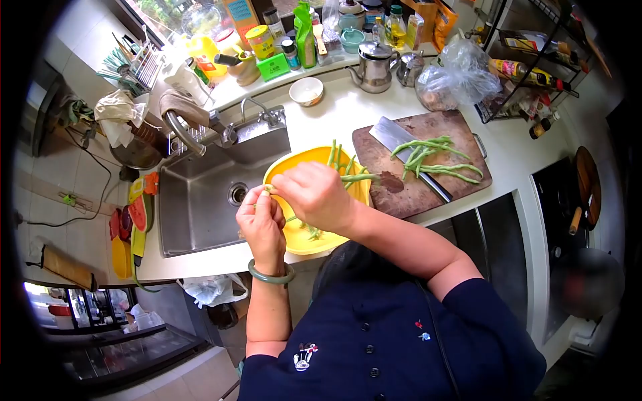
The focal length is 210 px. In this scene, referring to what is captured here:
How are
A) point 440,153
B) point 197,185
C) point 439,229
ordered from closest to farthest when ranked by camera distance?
point 440,153 → point 197,185 → point 439,229

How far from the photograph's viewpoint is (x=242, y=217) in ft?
0.87

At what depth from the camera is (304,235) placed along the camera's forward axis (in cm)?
54.1

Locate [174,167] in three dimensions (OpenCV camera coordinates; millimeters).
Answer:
(-908, -150, 969)

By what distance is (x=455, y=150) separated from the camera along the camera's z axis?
518mm

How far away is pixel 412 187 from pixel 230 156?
78.5 cm

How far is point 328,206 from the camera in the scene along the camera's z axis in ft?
0.82

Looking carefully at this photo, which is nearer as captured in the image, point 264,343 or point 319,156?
point 264,343

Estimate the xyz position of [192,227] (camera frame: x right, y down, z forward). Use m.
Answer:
(-0.669, 0.172, 0.855)

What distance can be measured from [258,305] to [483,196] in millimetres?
688

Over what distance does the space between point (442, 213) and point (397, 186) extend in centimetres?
16.7

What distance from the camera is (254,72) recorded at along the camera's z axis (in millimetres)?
600

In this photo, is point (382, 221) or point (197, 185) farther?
point (197, 185)

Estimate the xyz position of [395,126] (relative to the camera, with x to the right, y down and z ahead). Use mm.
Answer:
(200, -198, 564)

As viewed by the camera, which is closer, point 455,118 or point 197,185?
point 455,118

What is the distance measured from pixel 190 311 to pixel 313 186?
6.360ft

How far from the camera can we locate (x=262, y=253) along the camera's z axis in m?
0.26

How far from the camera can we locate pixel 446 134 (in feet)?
1.78

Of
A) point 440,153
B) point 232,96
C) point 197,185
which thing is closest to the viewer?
point 440,153

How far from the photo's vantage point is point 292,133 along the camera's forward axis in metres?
0.68

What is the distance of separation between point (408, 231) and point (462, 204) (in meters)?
0.40

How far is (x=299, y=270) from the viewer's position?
138.7 centimetres

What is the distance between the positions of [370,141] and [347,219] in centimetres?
36.0
